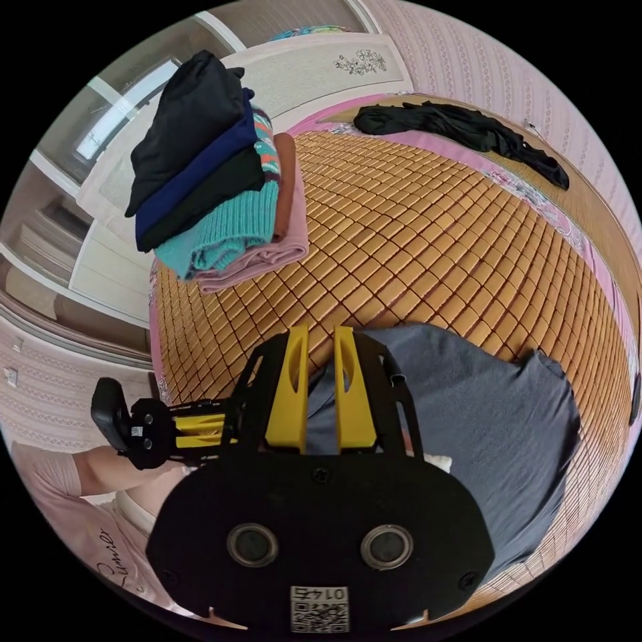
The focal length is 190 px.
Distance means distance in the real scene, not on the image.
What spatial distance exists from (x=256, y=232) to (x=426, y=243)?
23.8 cm

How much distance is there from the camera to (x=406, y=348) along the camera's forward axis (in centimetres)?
20.3

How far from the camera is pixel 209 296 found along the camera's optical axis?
1.148ft

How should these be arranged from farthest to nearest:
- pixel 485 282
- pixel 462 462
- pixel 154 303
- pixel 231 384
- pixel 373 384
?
pixel 154 303, pixel 231 384, pixel 485 282, pixel 462 462, pixel 373 384

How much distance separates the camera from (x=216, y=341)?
0.310 meters

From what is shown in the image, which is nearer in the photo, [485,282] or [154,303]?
[485,282]

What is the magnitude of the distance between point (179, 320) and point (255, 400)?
444mm

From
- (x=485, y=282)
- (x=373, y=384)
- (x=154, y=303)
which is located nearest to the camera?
(x=373, y=384)

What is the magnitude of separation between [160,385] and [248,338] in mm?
326

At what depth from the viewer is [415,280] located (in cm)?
23.0

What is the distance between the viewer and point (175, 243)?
8.80 inches

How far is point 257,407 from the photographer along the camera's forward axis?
0.222 feet

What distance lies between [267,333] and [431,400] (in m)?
0.239

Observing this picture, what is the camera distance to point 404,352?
20.3cm

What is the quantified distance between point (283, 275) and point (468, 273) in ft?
0.932

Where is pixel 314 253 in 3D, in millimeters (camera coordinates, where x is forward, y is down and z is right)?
(293, -120, -11)

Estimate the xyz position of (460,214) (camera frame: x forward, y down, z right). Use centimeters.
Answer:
(23.1, -19.0, 23.6)

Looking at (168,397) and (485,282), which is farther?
(168,397)

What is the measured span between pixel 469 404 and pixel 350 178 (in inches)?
18.16

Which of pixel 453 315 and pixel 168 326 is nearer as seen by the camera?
pixel 453 315

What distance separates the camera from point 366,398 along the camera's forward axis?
0.235ft

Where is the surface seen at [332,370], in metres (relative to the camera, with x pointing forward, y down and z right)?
(0.227, 0.054, 0.013)

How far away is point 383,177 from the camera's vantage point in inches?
11.93
